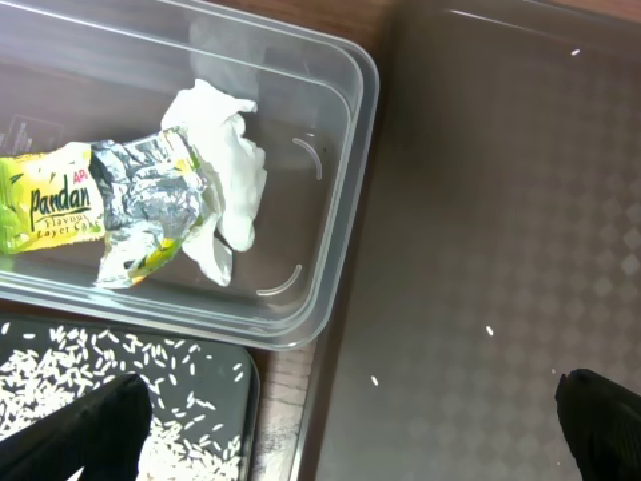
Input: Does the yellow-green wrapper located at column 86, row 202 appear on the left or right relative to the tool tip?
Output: Left, no doubt.
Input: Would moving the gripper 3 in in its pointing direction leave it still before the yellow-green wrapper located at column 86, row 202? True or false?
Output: True
